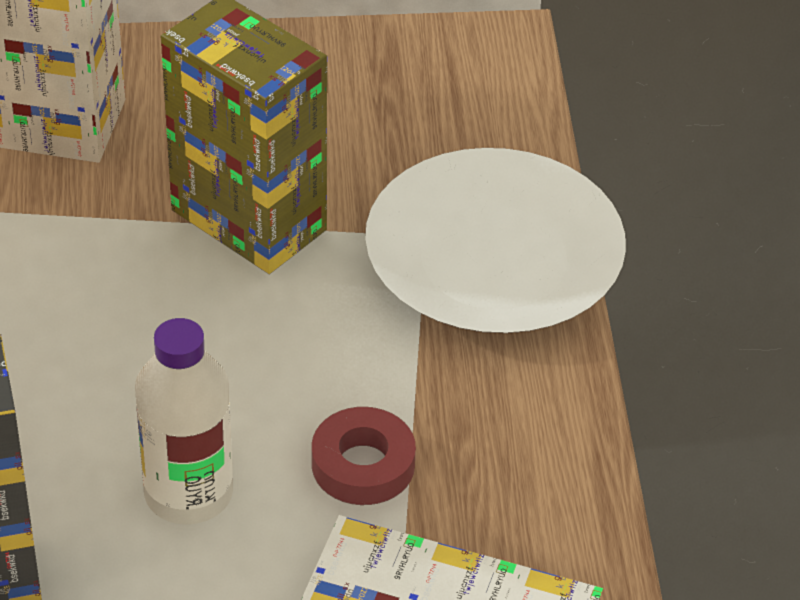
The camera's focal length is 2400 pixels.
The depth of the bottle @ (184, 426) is 1.45 metres.
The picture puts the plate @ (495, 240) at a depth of 1.70 metres.
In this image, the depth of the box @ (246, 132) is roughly 1.59 metres.
